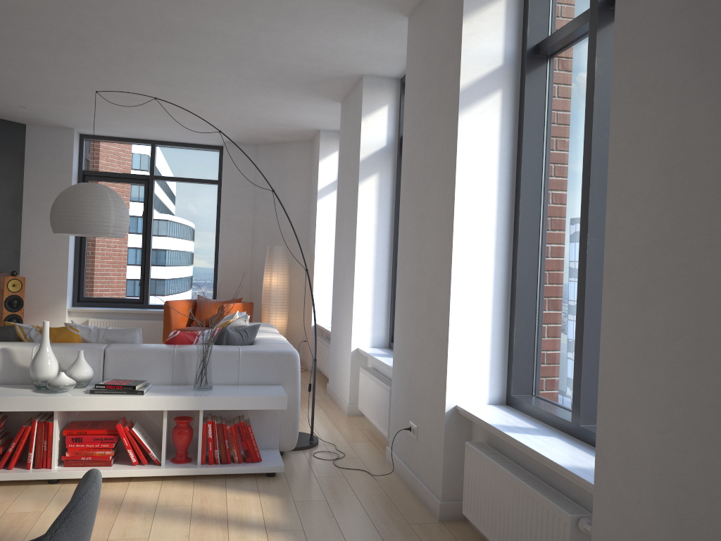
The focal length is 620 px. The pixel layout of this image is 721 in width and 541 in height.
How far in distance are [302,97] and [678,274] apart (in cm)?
518

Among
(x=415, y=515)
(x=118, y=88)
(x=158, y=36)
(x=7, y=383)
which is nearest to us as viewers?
(x=415, y=515)

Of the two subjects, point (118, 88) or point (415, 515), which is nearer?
point (415, 515)

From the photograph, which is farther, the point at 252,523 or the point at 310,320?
the point at 310,320

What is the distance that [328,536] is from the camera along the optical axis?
2.99 metres

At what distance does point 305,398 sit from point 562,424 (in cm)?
369

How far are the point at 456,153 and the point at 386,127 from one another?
7.86 feet

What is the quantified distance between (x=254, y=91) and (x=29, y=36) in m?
2.01

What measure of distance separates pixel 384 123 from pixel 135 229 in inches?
194

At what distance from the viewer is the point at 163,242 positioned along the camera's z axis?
9052 mm

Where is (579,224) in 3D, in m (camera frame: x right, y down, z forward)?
(1.03, -0.22, 2.94)

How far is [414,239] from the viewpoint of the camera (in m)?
3.88

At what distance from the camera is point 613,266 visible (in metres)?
1.93

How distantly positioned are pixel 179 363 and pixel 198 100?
3588mm

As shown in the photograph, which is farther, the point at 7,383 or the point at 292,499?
the point at 7,383

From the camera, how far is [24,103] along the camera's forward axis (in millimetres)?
7091

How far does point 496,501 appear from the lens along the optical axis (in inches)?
107

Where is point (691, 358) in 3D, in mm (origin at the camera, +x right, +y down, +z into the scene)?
(847, 225, 1601)

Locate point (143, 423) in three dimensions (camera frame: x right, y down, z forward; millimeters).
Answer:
(-1364, 962, 3922)

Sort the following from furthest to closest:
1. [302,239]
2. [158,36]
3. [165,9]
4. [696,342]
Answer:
[302,239]
[158,36]
[165,9]
[696,342]

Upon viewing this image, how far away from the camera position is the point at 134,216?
8.95 m

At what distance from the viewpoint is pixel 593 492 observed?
210 centimetres

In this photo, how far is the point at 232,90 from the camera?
6.17 m
